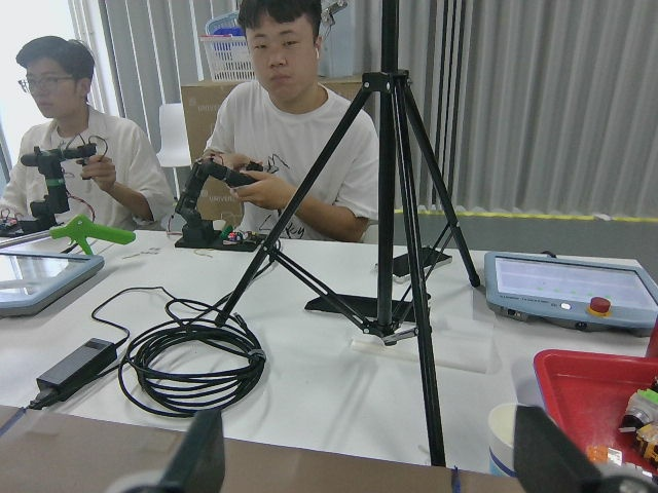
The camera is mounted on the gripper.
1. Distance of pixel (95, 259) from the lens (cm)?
It's roughly 101.0 centimeters from the lens.
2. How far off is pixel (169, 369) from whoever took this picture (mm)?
It's about 725 millimeters away.
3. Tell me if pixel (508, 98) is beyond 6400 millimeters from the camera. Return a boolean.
false
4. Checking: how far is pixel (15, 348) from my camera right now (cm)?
78.4 centimeters, roughly.
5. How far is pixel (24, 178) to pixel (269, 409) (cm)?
Estimated: 145.6 centimeters.
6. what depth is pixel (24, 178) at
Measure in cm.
Around 163.3 centimeters.
